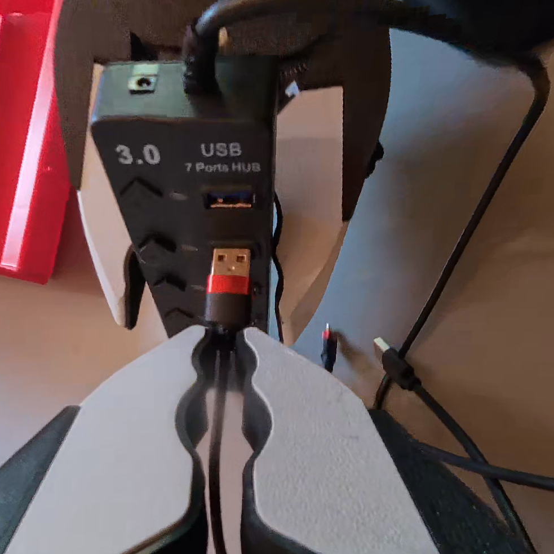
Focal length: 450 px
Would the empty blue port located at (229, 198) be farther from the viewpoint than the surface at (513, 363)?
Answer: no
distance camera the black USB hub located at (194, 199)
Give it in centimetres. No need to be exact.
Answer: 13 cm
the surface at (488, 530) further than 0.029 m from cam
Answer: yes
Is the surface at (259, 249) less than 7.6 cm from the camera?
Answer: no
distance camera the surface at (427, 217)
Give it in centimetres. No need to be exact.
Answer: 27 cm
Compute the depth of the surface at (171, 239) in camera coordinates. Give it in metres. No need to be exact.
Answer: 0.14 m
